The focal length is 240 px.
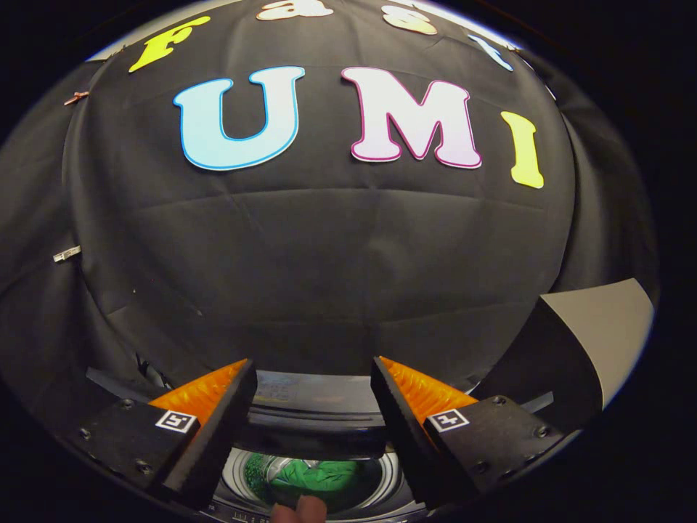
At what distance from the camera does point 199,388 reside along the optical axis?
0.089m

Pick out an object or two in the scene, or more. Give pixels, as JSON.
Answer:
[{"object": "green garment", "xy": [315, 478]}, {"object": "pale panel", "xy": [602, 327]}, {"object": "washing machine", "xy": [311, 417]}, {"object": "ribbed metal drum wall", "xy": [261, 469]}]

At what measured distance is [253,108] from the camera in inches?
15.53

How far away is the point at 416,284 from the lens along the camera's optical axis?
0.636 m

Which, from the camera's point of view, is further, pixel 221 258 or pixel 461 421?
pixel 221 258

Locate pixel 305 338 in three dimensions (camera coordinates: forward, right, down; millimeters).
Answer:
(655, -122, 257)

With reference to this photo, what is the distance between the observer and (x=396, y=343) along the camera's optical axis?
0.712m

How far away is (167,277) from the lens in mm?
520

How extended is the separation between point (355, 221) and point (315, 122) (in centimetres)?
28.0

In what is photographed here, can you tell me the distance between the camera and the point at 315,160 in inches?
18.69

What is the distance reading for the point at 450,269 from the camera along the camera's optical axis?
63.8 cm

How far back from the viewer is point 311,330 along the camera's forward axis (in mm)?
647

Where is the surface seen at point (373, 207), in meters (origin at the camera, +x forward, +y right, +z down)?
(0.539, 0.060, -0.144)

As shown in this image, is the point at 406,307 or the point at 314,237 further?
the point at 406,307

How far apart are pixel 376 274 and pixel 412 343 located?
1.060 ft

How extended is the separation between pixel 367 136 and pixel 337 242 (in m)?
0.297

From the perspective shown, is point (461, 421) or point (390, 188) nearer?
point (461, 421)

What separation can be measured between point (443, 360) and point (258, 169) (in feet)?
3.078
